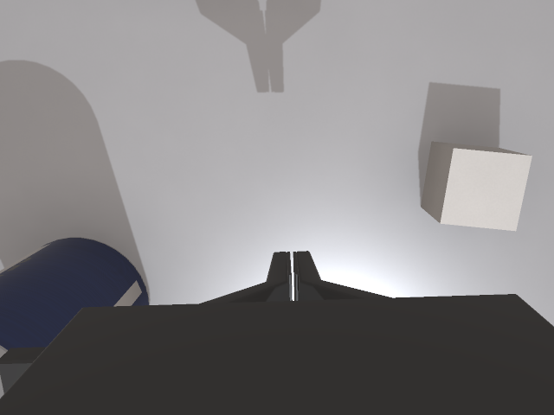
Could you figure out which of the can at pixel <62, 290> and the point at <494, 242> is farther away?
the point at <494, 242>
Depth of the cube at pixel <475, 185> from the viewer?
approx. 20.7 centimeters
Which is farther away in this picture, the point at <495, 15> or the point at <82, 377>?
the point at <495, 15>
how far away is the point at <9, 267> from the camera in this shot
approx. 21.0 centimeters
